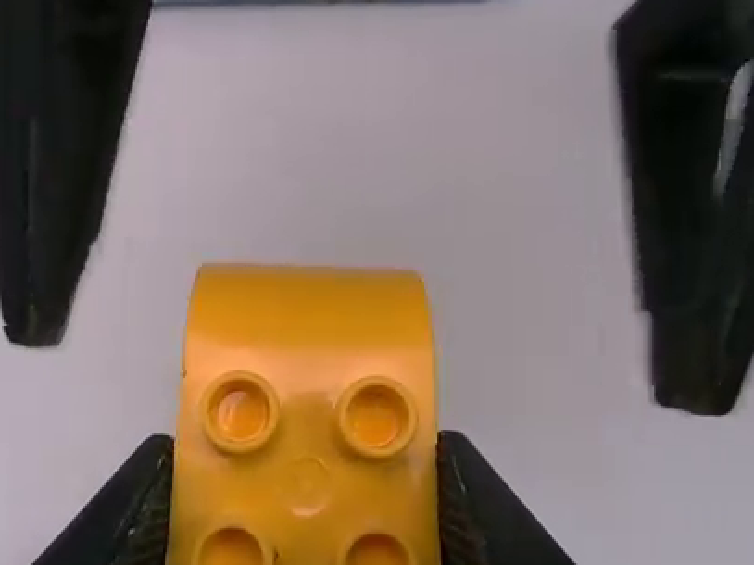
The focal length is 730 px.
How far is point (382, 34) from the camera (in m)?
0.468
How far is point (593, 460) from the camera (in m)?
0.296
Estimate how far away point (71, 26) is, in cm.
10.3
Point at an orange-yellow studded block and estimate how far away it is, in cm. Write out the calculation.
Location: (302, 521)
Opposite edges: (176, 459), (434, 459)
Size in pixels = 434 - 176 = 258 px
Actual size ~ 3.0 cm
Distance = focal length * actual size / size in pixels = 730 * 3.0 / 258 = 8.5 cm
